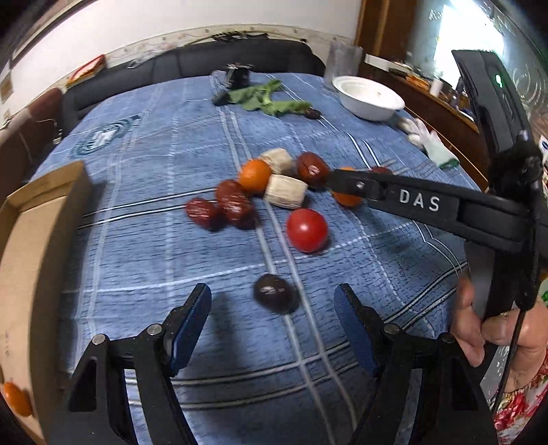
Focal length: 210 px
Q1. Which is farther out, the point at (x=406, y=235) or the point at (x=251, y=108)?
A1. The point at (x=251, y=108).

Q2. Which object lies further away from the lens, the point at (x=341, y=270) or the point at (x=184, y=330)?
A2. The point at (x=341, y=270).

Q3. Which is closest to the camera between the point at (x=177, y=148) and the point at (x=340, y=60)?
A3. The point at (x=177, y=148).

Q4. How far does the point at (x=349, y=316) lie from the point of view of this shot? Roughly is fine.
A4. 9 centimetres.

